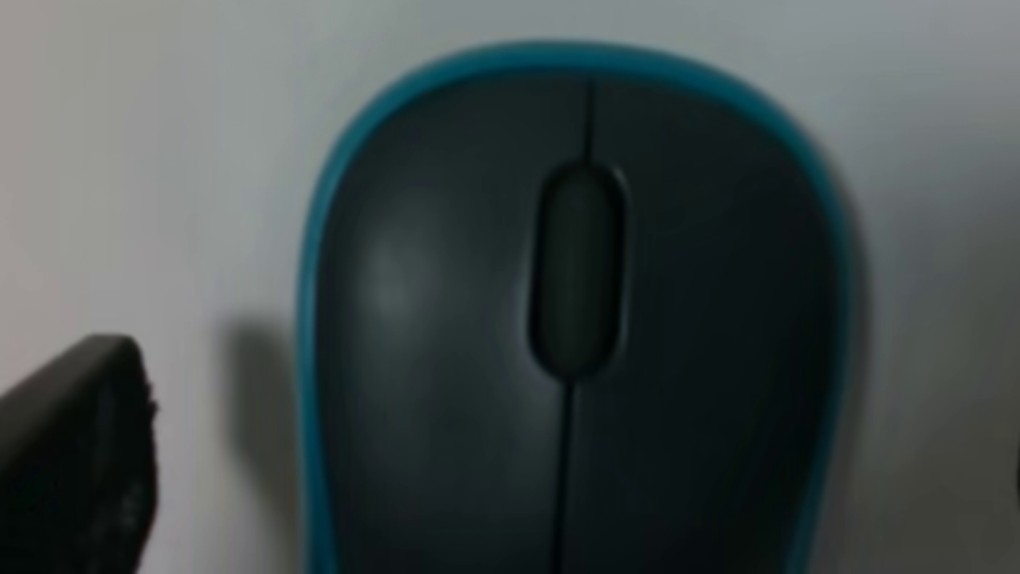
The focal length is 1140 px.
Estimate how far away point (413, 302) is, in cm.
11.3
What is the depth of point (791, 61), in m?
0.12
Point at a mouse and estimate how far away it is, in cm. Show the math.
Position in the image: (582, 255)
Opposite edges: (300, 309), (847, 309)
Apparent size = 847 - 300 = 547 px
Real size ≈ 5.8 cm
Distance from the camera = focal length * real size / apparent size = 1140 * 5.8 / 547 = 12.1 cm
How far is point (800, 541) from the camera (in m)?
0.12
